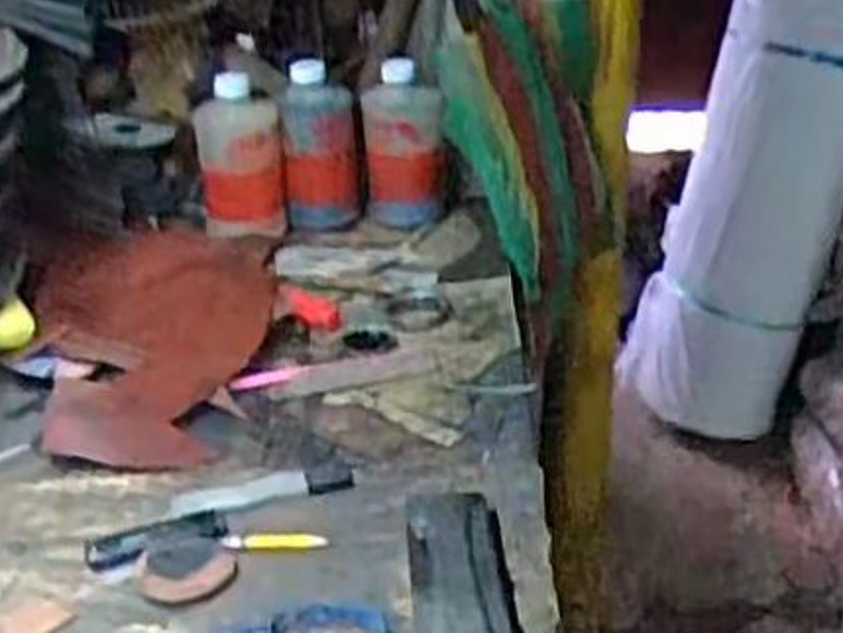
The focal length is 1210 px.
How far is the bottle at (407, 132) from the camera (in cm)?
114.9
